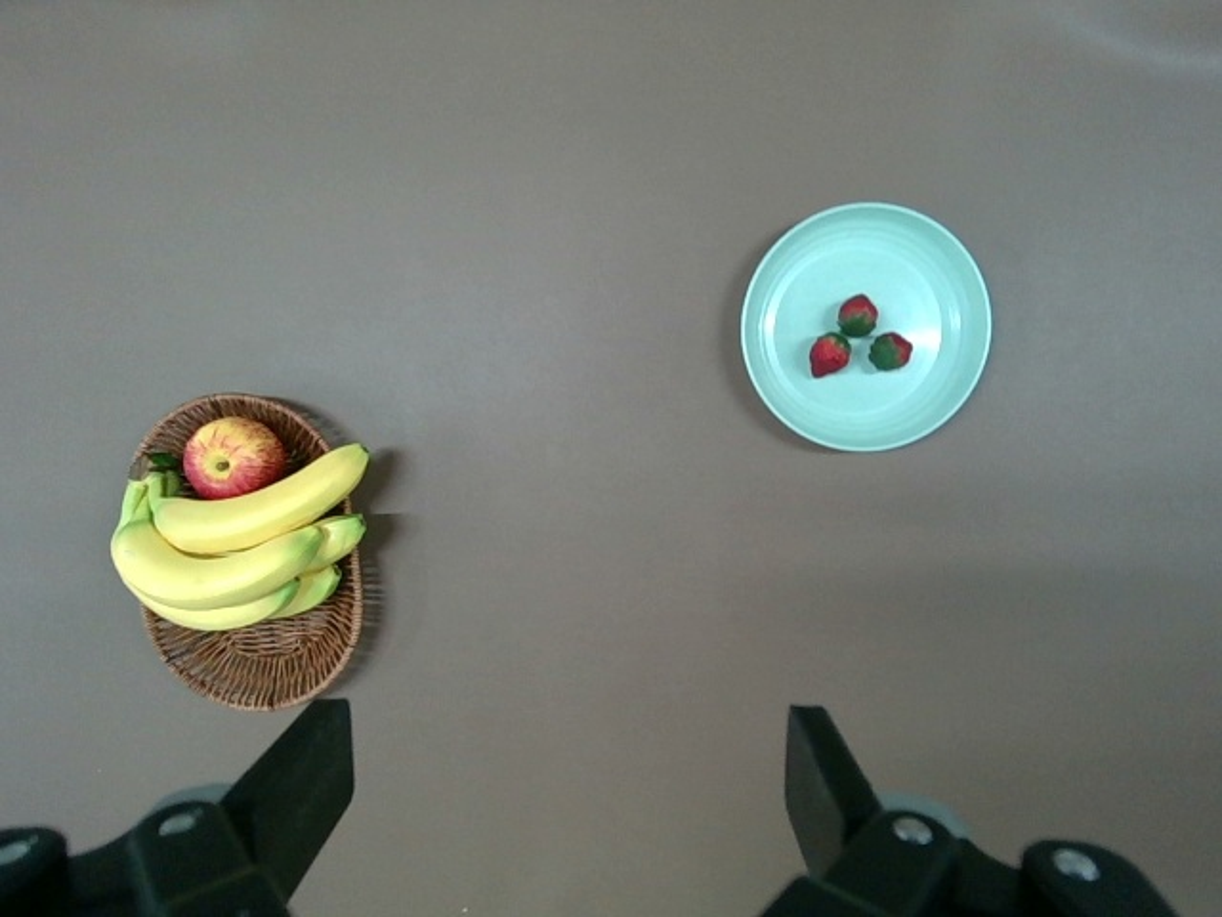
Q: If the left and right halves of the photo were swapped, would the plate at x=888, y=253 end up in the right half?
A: No
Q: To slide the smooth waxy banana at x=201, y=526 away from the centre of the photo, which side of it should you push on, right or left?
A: Right
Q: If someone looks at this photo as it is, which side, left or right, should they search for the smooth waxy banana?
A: Left
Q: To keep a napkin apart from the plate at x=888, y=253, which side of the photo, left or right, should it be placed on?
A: Left
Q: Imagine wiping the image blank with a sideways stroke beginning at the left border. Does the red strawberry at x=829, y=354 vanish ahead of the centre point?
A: No
